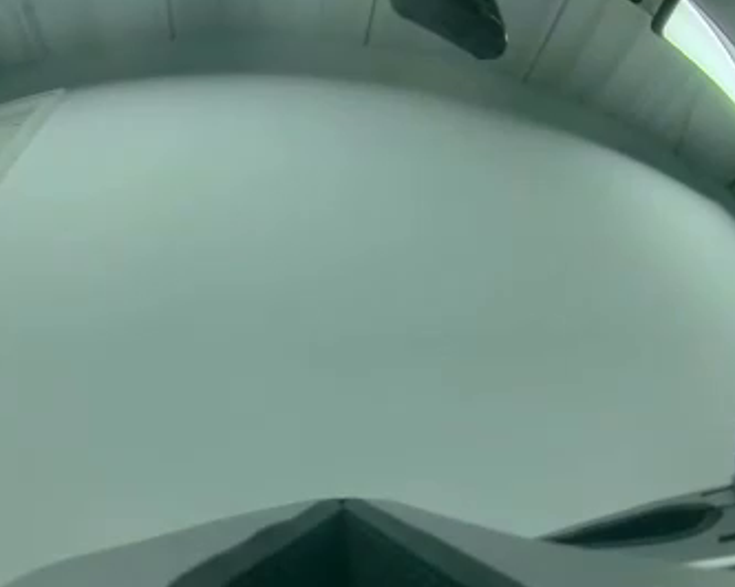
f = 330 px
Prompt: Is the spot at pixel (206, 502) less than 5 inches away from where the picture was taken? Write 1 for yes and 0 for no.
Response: 0

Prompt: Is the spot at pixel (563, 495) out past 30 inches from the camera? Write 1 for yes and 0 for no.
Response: 0

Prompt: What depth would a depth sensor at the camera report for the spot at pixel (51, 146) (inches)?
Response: ~17.4 inches

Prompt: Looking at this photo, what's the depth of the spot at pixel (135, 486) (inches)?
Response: ~10.0 inches

